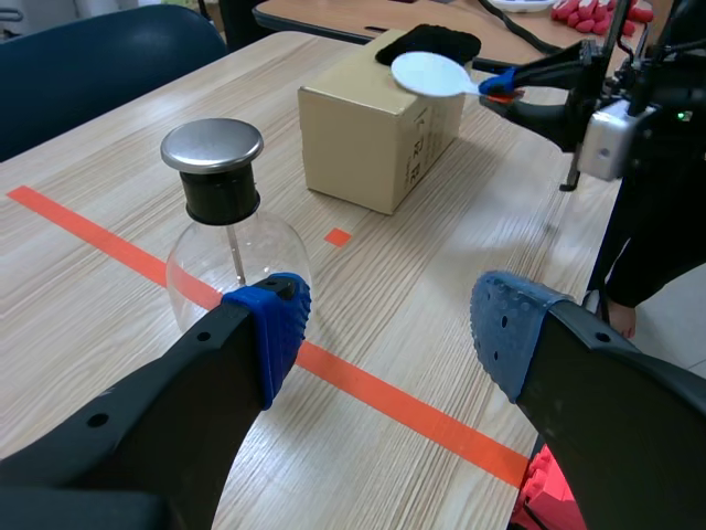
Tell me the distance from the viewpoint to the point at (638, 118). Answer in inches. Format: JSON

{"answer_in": 10.3}

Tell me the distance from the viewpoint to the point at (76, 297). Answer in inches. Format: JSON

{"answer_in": 13.6}

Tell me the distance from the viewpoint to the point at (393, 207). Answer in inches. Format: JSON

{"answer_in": 16.1}

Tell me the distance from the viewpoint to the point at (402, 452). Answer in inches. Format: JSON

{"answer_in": 10.3}

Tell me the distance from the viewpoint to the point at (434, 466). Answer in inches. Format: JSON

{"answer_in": 10.1}

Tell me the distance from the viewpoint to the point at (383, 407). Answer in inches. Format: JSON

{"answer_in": 11.1}

